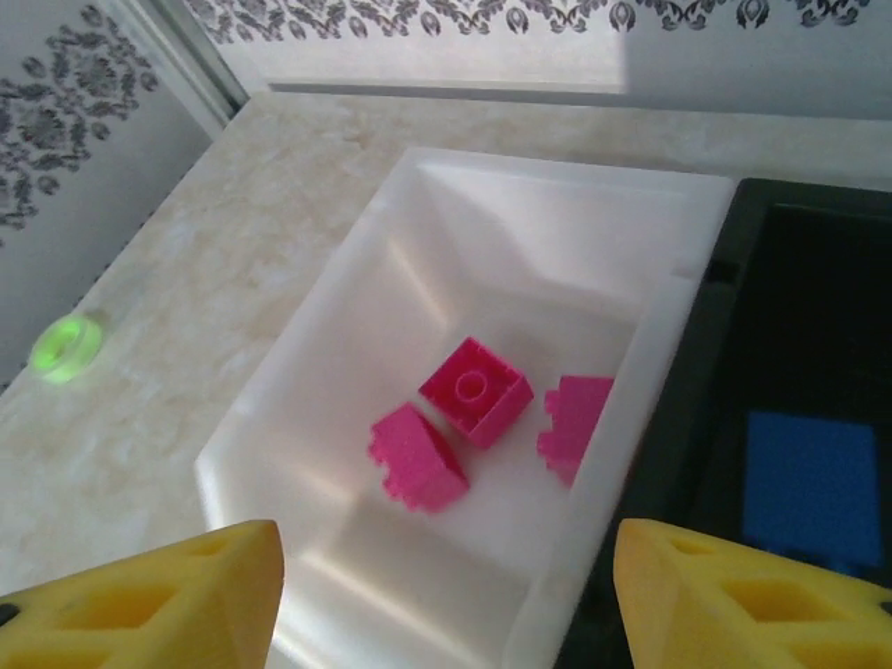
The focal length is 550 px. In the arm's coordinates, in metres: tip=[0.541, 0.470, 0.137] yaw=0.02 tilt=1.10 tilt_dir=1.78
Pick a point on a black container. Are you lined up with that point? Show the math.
Black container: pixel (788, 333)
Where the gripper would land if lowered straight down: (510, 590)
Error right in the image ≈ 0.090 m
Error up in the image ≈ 0.081 m
Image right, in the arm's axes = (cos(yaw), sin(yaw)) = (cos(0.02), sin(0.02)) = (1.000, 0.020)
Image up, in the arm's axes = (-sin(yaw), cos(yaw)) = (-0.020, 1.000)
Move = error right × image right + error up × image up = 0.090 × (1.000, 0.020) + 0.081 × (-0.020, 1.000) = (0.088, 0.083) m
New position = tip + move = (0.541, 0.470) + (0.088, 0.083) = (0.629, 0.553) m
Length of the move = √(0.088² + 0.083²) = 0.121 m
Lined up (within 0.02 m)? 0.121 ≥ 0.02, so no
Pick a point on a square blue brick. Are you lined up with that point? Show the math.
Square blue brick: pixel (813, 488)
Where the gripper would land if lowered straight down: (510, 590)
Error right in the image ≈ 0.078 m
Error up in the image ≈ 0.027 m
Image right, in the arm's axes = (cos(yaw), sin(yaw)) = (cos(0.02), sin(0.02)) = (1.000, 0.020)
Image up, in the arm's axes = (-sin(yaw), cos(yaw)) = (-0.020, 1.000)
Move = error right × image right + error up × image up = 0.078 × (1.000, 0.020) + 0.027 × (-0.020, 1.000) = (0.077, 0.029) m
New position = tip + move = (0.541, 0.470) + (0.077, 0.029) = (0.618, 0.499) m
Length of the move = √(0.077² + 0.029²) = 0.082 m
Lined up (within 0.02 m)? 0.082 ≥ 0.02, so no
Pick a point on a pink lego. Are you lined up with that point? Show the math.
Pink lego: pixel (481, 393)
Where the gripper would land if lowered straight down: (510, 590)
Error right in the image ≈ -0.018 m
Error up in the image ≈ 0.081 m
Image right, in the arm's axes = (cos(yaw), sin(yaw)) = (cos(0.02), sin(0.02)) = (1.000, 0.020)
Image up, in the arm's axes = (-sin(yaw), cos(yaw)) = (-0.020, 1.000)
Move = error right × image right + error up × image up = -0.018 × (1.000, 0.020) + 0.081 × (-0.020, 1.000) = (-0.020, 0.081) m
New position = tip + move = (0.541, 0.470) + (-0.020, 0.081) = (0.521, 0.551) m
Length of the move = √((-0.020)² + 0.081²) = 0.083 m
Lined up (within 0.02 m)? 0.083 ≥ 0.02, so no
